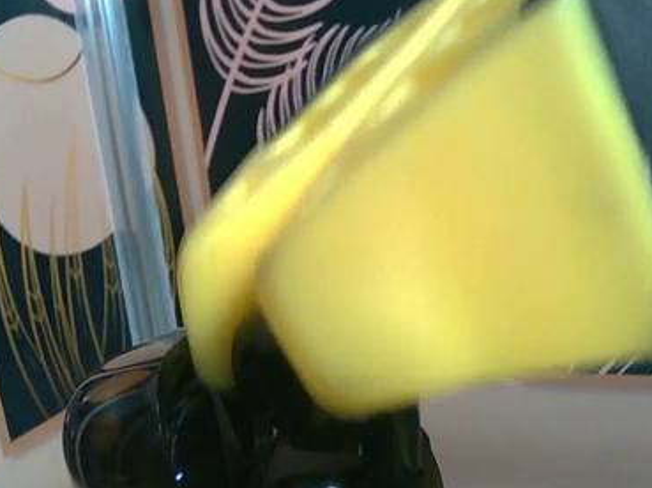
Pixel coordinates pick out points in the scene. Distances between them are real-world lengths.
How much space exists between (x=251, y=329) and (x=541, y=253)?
0.098 ft

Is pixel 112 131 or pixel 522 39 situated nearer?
pixel 522 39

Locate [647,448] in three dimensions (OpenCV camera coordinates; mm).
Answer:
(332, 210, 697)

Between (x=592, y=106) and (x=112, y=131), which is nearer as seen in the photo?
(x=592, y=106)

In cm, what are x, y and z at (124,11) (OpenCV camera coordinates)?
(-22.9, -26.3, 81.9)

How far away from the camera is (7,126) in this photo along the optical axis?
2.326 ft

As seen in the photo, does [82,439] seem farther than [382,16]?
No

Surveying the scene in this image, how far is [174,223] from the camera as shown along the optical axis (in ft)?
2.82

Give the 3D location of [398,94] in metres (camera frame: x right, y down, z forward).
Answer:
(0.007, -0.015, 0.072)

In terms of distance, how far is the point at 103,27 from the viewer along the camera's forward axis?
809 mm

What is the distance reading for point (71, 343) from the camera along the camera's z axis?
0.77 metres

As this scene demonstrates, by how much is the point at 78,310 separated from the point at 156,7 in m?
0.35

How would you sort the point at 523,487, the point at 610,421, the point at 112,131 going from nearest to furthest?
the point at 610,421 → the point at 523,487 → the point at 112,131

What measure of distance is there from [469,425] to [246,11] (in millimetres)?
512

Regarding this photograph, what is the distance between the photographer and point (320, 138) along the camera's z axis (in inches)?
2.94

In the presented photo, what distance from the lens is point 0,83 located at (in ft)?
2.31

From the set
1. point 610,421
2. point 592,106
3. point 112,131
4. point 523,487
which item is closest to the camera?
point 592,106

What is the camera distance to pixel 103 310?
0.82m

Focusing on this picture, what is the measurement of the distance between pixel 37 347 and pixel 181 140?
28.3 cm

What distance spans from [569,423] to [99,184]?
1.950ft

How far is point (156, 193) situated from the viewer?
2.800ft

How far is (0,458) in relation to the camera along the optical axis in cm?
67.1

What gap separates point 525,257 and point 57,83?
0.80 meters
